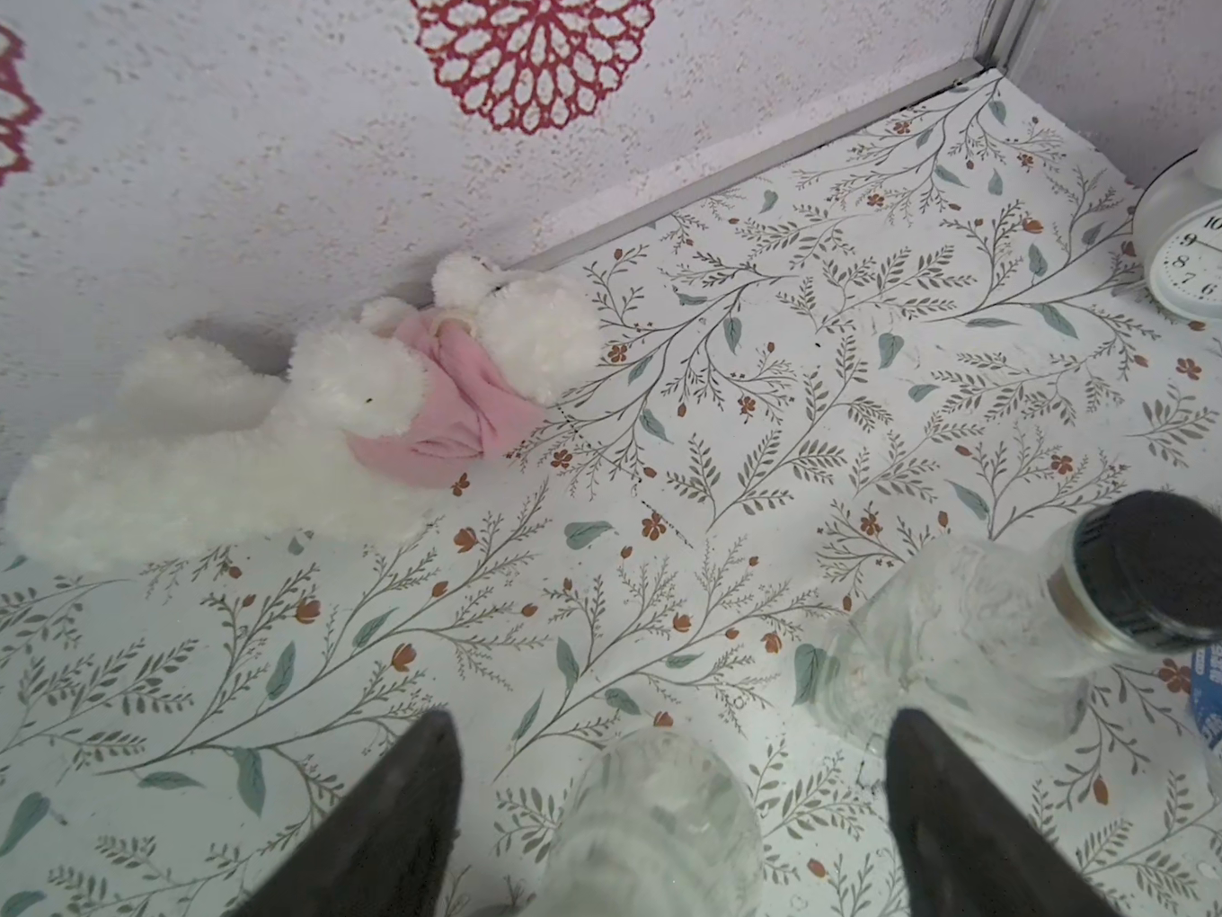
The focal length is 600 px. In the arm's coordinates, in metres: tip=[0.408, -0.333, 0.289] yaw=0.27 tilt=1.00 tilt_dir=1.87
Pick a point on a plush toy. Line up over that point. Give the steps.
Plush toy: at (223, 454)
Where the gripper would land: (706, 760)
Error right in the picture ≈ -0.249 m
Error up in the picture ≈ 0.131 m
Picture right, in the arm's axes = (cos(yaw), sin(yaw)) = (cos(0.27), sin(0.27)) = (0.964, 0.267)
Picture up, in the arm's axes = (-sin(yaw), cos(yaw)) = (-0.267, 0.964)
Move = error right × picture right + error up × picture up = -0.249 × (0.964, 0.267) + 0.131 × (-0.267, 0.964) = (-0.275, 0.060) m
Goal = tip + move = (0.408, -0.333) + (-0.275, 0.060) = (0.133, -0.273) m
Length of the move = √((-0.275)² + 0.060²) = 0.281 m
Lined up to begin with (within 0.02 m)? 0.281 ≥ 0.02, so no
